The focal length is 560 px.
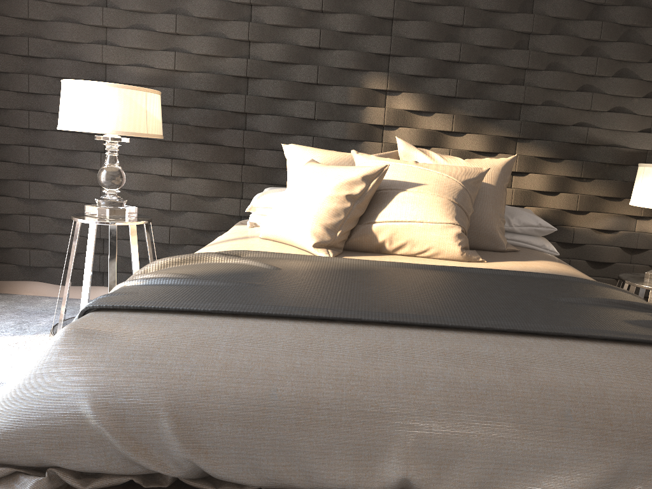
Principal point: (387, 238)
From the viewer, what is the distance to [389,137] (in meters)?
3.29

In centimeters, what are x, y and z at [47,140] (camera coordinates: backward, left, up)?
(-320, 194, 56)

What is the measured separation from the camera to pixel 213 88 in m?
3.17

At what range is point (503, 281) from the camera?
6.26ft

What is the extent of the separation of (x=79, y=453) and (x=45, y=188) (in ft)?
8.41

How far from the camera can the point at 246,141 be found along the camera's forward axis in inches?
127

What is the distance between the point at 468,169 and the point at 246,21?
1615mm

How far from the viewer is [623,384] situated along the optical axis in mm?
1318

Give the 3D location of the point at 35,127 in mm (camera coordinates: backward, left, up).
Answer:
(-3168, 1988, 629)

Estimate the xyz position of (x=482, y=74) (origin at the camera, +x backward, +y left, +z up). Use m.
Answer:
(-3.23, -0.55, 0.95)

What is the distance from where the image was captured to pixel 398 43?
3.18 meters

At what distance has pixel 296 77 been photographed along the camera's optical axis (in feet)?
10.5

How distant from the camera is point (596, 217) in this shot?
11.1ft

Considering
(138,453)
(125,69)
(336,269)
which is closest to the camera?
(138,453)

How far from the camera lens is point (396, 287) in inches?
67.3

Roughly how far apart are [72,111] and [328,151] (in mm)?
1158

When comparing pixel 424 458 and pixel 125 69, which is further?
pixel 125 69

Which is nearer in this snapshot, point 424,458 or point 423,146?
point 424,458

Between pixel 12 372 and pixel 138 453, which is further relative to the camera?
pixel 12 372

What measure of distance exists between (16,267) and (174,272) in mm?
2157

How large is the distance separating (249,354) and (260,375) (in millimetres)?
65

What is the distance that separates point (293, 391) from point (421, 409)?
0.28 m

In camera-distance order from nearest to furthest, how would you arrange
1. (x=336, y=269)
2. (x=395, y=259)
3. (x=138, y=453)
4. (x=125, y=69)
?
(x=138, y=453)
(x=336, y=269)
(x=395, y=259)
(x=125, y=69)
